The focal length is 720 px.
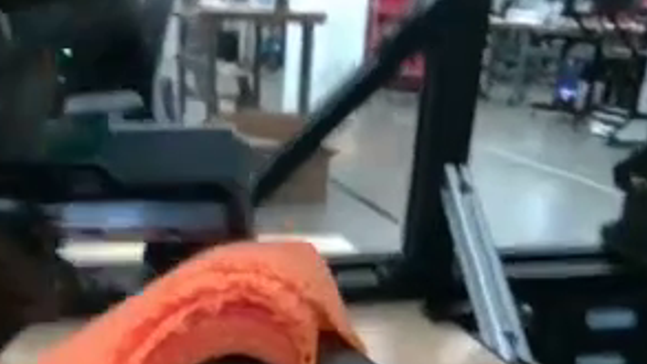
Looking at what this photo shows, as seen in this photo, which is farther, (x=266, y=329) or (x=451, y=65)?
(x=451, y=65)

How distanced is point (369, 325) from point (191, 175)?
0.408 m

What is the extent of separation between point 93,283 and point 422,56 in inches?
11.86

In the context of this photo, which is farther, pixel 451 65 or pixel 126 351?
pixel 451 65

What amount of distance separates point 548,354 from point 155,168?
55.9cm

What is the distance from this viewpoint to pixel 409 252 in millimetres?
590

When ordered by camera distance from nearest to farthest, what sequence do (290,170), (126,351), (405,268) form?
(126,351)
(290,170)
(405,268)

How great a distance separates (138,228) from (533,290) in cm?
51.5

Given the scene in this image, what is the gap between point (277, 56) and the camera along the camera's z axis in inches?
178.64

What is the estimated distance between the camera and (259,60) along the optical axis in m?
4.526

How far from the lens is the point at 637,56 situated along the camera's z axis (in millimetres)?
5316

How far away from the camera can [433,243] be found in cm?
58.5

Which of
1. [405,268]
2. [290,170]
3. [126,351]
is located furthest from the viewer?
[405,268]

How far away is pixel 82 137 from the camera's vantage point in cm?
16.2

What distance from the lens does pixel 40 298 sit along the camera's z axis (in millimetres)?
184

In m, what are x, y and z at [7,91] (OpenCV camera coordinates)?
(-0.081, -0.024, 0.177)

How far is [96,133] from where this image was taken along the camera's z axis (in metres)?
0.162

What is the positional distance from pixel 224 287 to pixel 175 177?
0.068 metres

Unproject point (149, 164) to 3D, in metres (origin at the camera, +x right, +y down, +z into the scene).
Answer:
(-0.039, -0.004, 0.159)

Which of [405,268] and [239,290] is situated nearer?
[239,290]

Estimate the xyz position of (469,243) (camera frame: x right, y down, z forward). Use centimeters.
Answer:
(10.7, 4.7, 55.7)

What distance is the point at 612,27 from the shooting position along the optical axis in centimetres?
526.0

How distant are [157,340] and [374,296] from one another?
0.506 m
